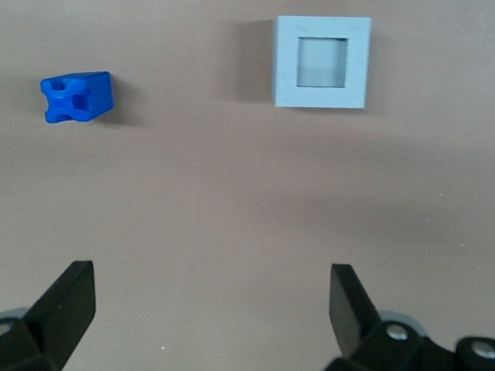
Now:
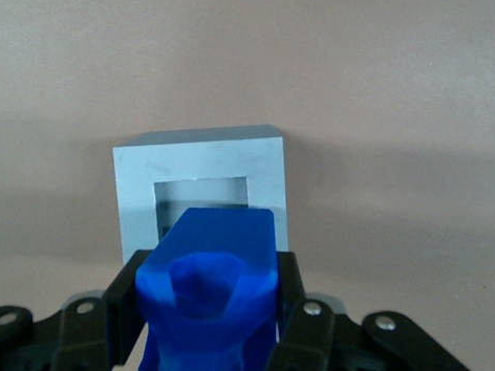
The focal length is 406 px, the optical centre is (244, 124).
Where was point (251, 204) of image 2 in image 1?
[348, 54]
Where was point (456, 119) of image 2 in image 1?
[467, 27]
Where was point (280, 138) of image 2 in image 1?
[369, 18]
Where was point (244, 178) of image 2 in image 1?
[347, 39]
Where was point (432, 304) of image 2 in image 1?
[438, 143]
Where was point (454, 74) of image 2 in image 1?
out of view
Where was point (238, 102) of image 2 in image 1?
[333, 4]
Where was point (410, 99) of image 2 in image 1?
[440, 11]
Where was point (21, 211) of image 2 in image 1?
[192, 63]
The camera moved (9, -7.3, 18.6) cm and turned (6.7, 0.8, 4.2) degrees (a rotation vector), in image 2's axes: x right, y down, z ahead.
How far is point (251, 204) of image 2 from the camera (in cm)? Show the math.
In image 1: (348, 54)
Lens distortion: small
Without the rotation = (348, 54) rotated by (-6.7, -0.8, -4.2) degrees = (337, 95)
Shift in y = 95 − 204 = -109 px
Pixels from centre = 95 − 124 = -29 px
Depth = (focal length × move down − pixels from centre × move ahead) ÷ shift = (406 × (-7.3) − (-29) × 18.6) ÷ (-109) = (-2963.8 − (-539.4)) ÷ (-109) = -2424.4 ÷ (-109) = 22.2 cm
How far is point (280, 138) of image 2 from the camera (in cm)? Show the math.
In image 1: (369, 18)
Lens distortion: small
Without the rotation = (369, 18) rotated by (-6.7, -0.8, -4.2) degrees = (354, 59)
Shift in y = 59 − 138 = -79 px
Pixels from centre = 59 − 124 = -65 px
Depth = (focal length × move down − pixels from centre × move ahead) ÷ shift = (406 × (-7.3) − (-65) × 18.6) ÷ (-79) = (-2963.8 − (-1209)) ÷ (-79) = -1754.8 ÷ (-79) = 22.2 cm
